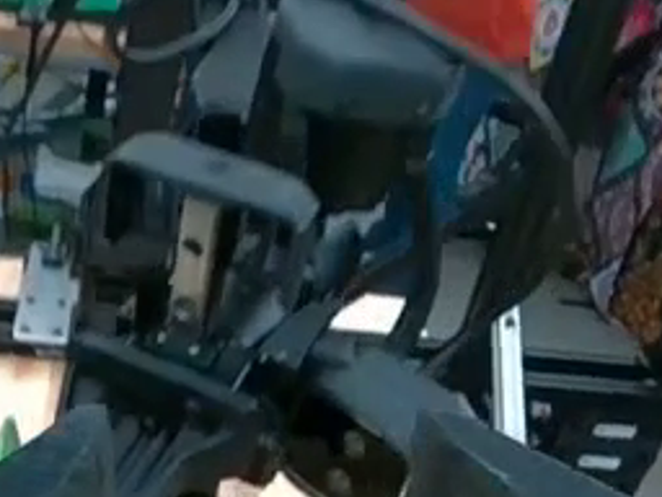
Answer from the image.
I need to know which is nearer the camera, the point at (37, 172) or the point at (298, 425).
the point at (298, 425)
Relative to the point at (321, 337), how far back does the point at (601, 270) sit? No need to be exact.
approx. 300 cm
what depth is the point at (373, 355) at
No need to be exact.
approx. 29 cm
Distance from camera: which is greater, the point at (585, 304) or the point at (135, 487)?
the point at (585, 304)
